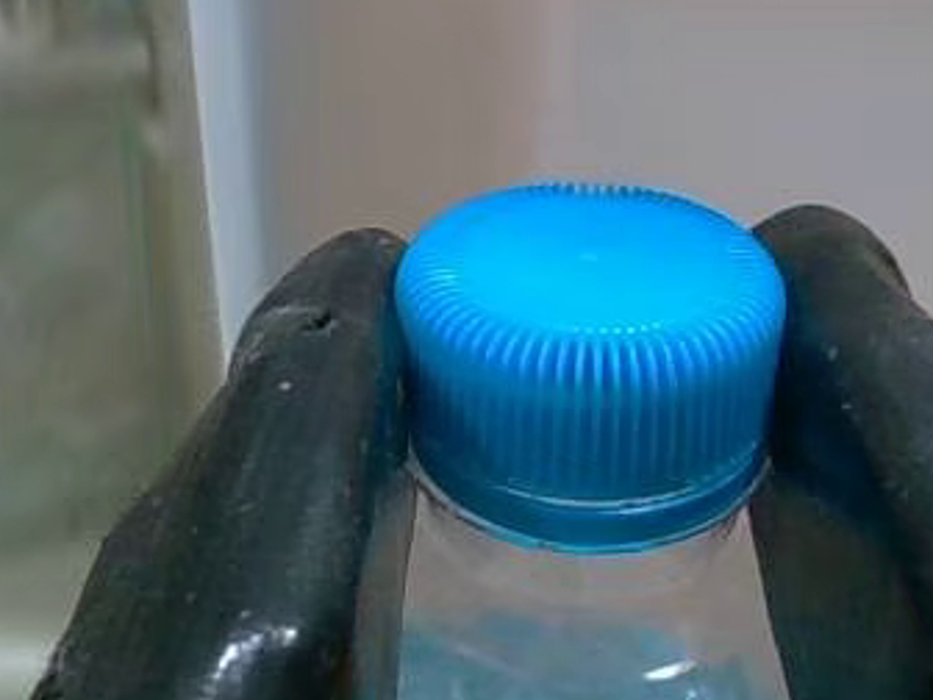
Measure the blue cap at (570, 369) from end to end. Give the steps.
Real size ≈ 2.6 cm
Opposite edges: (412, 369), (773, 369)
Size in the image = 773 - 412 = 361 px
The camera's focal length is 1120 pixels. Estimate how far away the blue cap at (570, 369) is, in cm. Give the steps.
Depth = focal length × real size / size in the image = 1120 × 2.6 / 361 = 8.1 cm
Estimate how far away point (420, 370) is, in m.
0.081
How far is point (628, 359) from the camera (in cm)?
7.5
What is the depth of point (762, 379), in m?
0.079
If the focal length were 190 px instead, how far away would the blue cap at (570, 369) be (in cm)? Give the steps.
Depth = focal length × real size / size in the image = 190 × 2.6 / 361 = 1.4 cm
